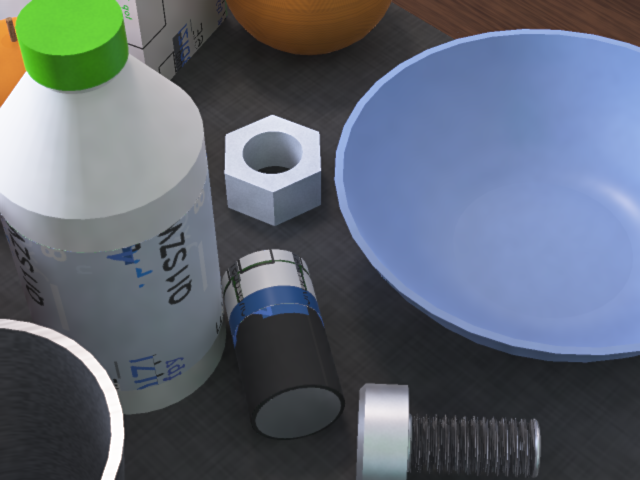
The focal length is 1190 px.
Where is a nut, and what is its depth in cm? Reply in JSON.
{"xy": [268, 151], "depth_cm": 49.9}
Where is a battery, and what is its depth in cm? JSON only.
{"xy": [281, 346], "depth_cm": 40.3}
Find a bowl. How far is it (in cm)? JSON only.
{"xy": [506, 190], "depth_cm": 49.0}
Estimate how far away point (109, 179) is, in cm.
34.4
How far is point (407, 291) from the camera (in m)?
0.40
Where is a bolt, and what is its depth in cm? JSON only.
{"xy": [437, 442], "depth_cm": 38.8}
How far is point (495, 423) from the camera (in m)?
0.39
